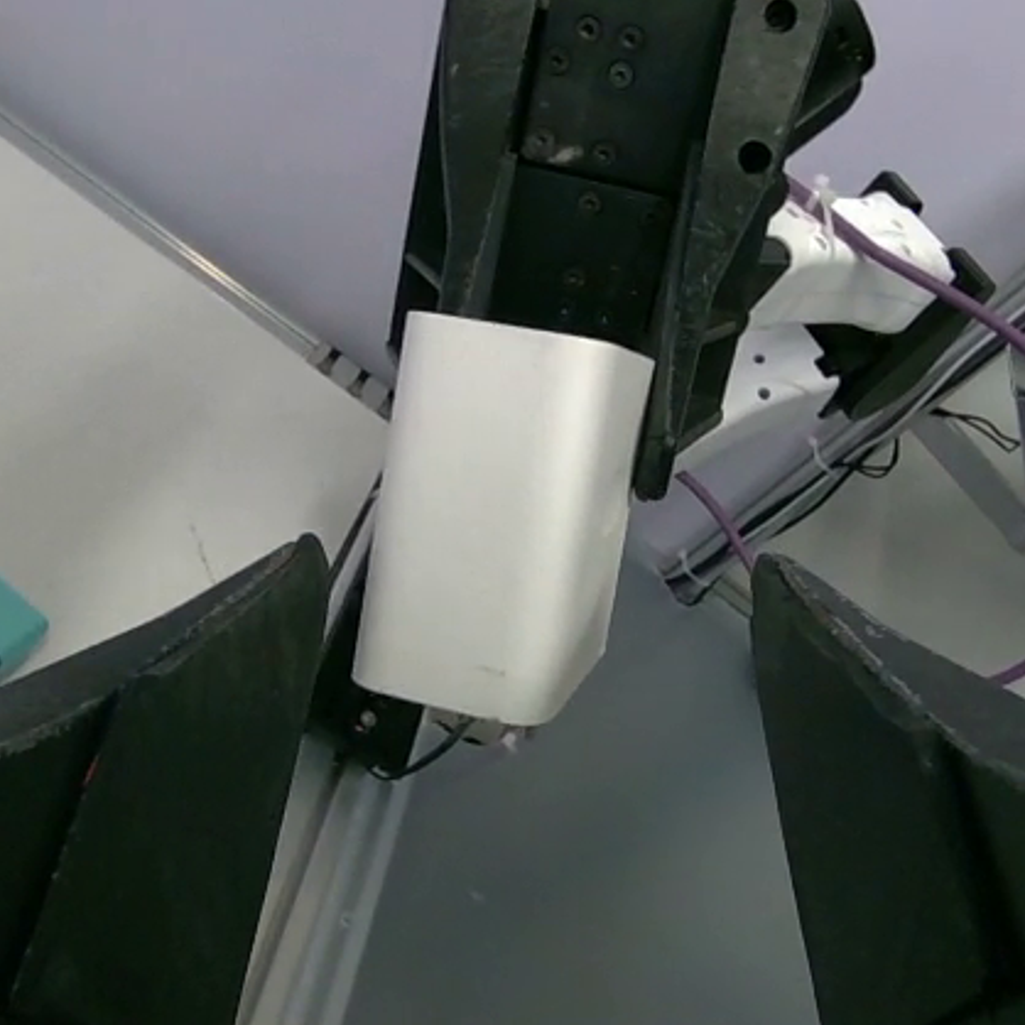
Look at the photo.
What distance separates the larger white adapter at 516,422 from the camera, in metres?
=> About 0.152 m.
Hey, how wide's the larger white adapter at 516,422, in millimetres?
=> Somewhere near 41 mm.
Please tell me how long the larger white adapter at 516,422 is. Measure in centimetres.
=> Probably 6.2 cm.
